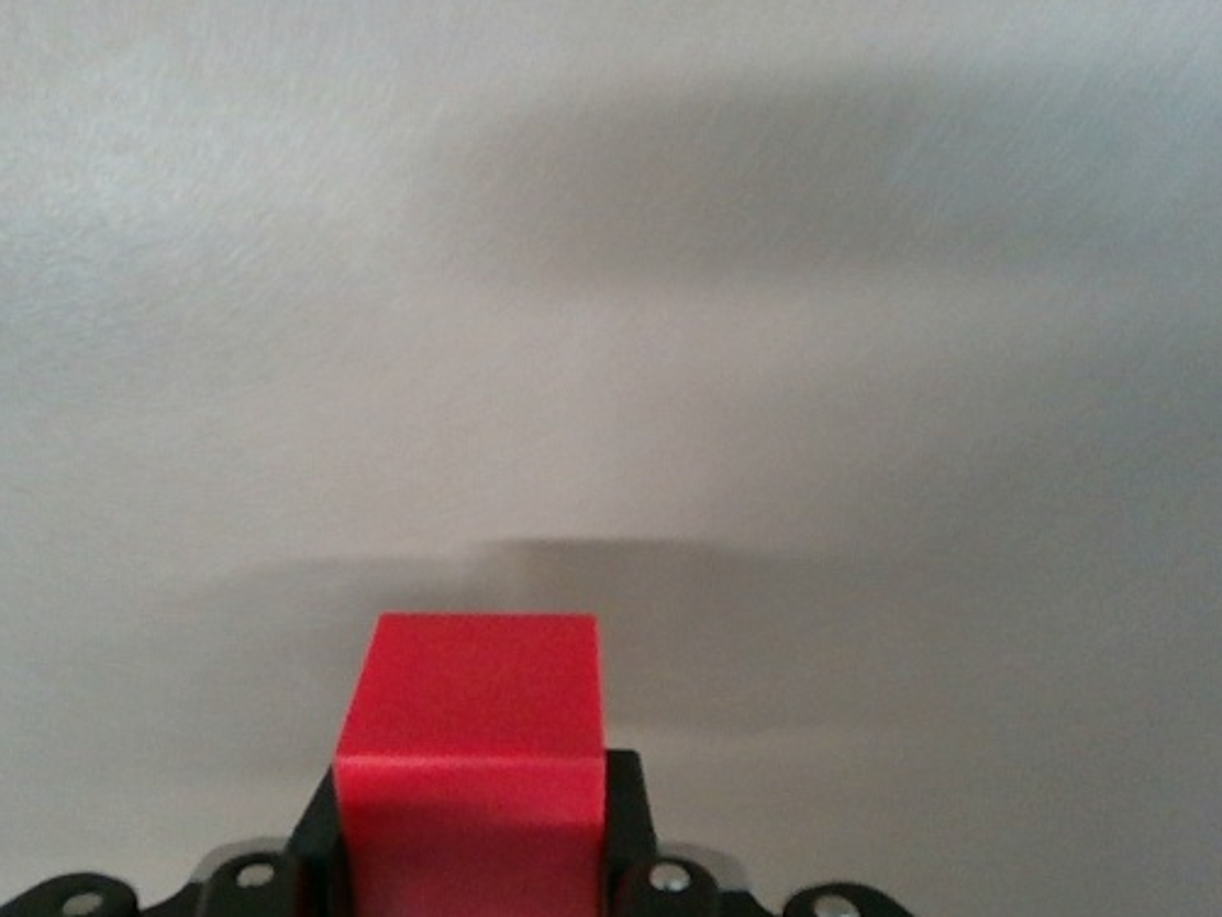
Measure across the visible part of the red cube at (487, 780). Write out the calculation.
True span ≈ 3.5 cm
Edges: (335, 780), (603, 780)
Span in pixels = 603 - 335 = 268 px
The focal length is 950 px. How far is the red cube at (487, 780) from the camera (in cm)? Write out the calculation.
Distance from the camera = focal length * true span / span in pixels = 950 * 3.5 / 268 = 12.4 cm
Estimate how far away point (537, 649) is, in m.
0.146
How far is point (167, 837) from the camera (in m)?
0.193
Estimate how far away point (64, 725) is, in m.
0.186
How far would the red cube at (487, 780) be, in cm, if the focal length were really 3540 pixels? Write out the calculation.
Distance from the camera = focal length * true span / span in pixels = 3540 * 3.5 / 268 = 46.2 cm
